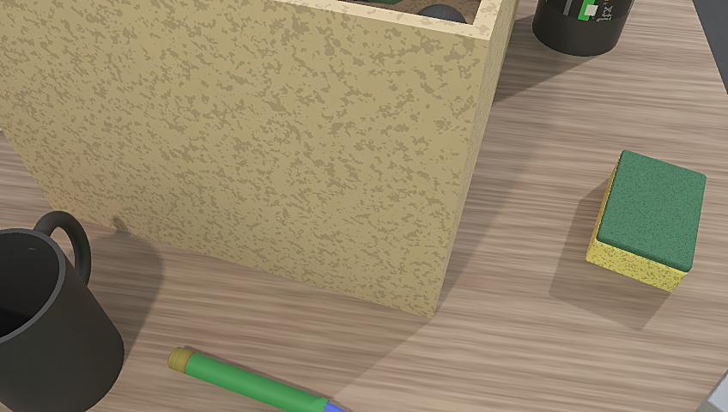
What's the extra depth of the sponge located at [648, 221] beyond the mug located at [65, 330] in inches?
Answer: 4.0 in
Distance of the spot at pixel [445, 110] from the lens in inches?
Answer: 9.9 in
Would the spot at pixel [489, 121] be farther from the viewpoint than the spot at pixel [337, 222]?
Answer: yes
